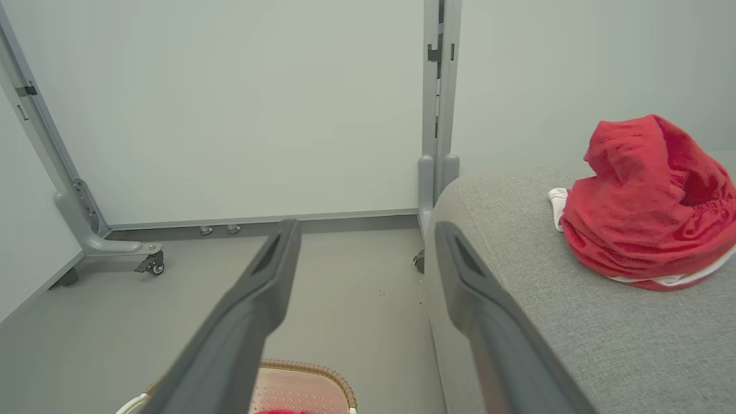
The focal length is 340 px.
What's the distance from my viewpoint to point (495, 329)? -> 7.3 cm.
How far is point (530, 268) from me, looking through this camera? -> 33.8 cm.
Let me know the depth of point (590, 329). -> 26.8 cm.
